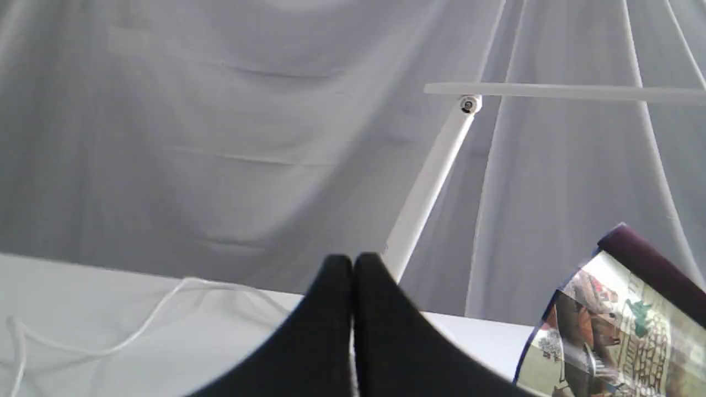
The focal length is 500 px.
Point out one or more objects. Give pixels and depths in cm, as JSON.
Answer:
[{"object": "folding fan", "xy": [618, 325], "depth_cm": 40.8}]

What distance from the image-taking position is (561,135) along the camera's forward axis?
1386 millimetres

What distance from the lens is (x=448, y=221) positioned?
146.6 cm

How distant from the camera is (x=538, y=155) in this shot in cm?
140.3

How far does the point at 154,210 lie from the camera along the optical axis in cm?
152.8

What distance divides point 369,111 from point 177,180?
2.019 feet

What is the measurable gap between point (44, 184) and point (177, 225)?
1.409 ft

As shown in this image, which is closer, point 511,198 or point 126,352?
point 126,352

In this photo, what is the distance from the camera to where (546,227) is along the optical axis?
1435 millimetres

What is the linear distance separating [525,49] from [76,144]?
1340mm

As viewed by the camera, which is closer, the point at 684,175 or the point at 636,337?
the point at 636,337

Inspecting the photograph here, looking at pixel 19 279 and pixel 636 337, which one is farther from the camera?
pixel 19 279

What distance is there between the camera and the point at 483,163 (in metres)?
1.424

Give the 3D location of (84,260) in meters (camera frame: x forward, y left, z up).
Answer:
(1.573, 0.826, -0.286)

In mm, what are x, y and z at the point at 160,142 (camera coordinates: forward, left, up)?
(1492, 559, 80)

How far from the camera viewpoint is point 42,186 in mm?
1541

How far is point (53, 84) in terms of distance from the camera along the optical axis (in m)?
1.485

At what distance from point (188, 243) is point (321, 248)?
410 mm
